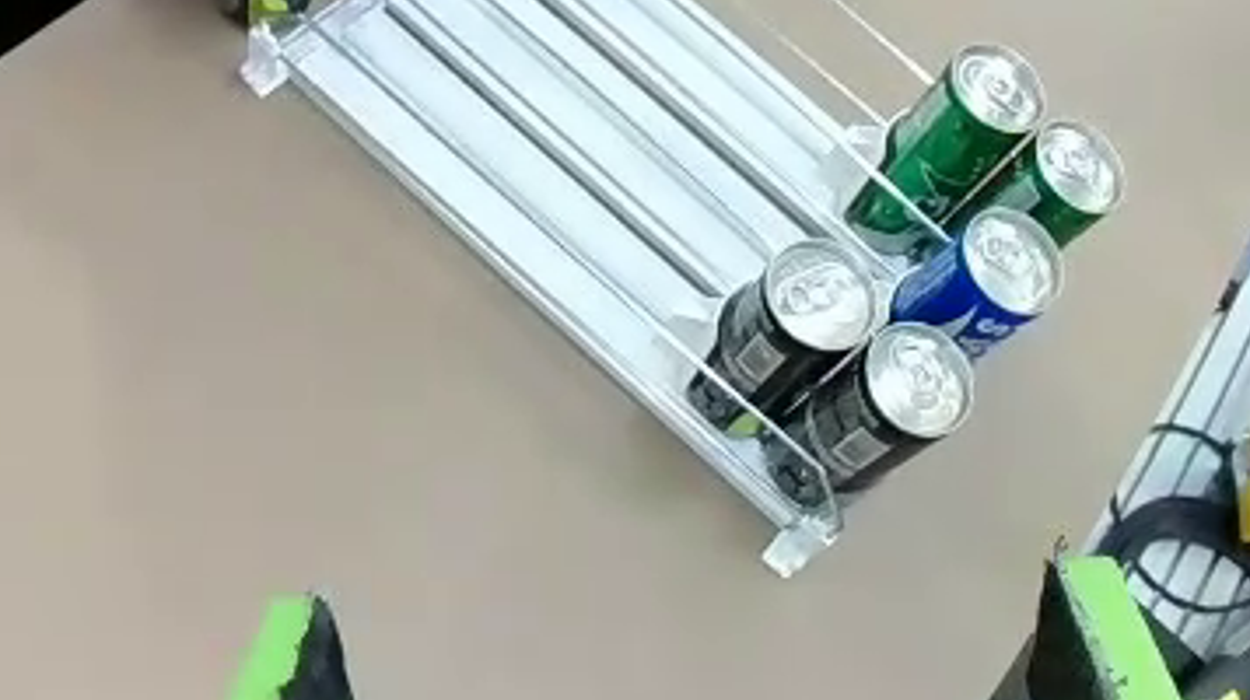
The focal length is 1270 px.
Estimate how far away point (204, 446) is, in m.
0.56
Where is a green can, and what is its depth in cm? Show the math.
Position in the image: (982, 110)
Edge pixels: (904, 112), (982, 182)
Apparent size = √((982 − 904)² + (182 − 112)²) = 105 px
Actual size ≈ 5.2 cm
Depth = focal length × actual size / apparent size = 1270 × 5.2 / 105 = 62.9 cm
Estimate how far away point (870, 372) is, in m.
0.52
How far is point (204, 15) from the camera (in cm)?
65.5
